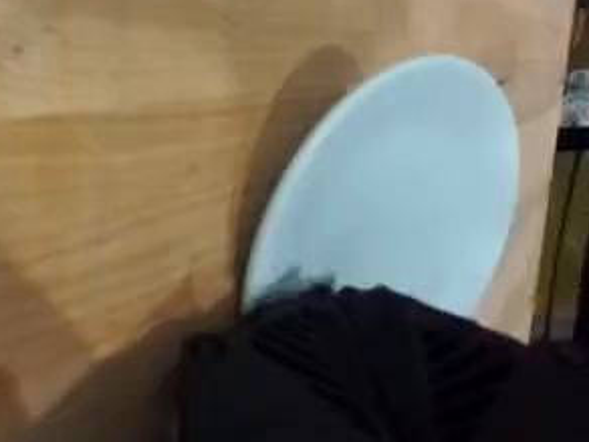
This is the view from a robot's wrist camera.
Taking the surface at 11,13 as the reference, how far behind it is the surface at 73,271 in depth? 0.021 m
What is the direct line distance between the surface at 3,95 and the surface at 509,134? 0.154 m
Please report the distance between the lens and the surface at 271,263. 0.189 m
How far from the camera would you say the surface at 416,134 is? 0.204 m
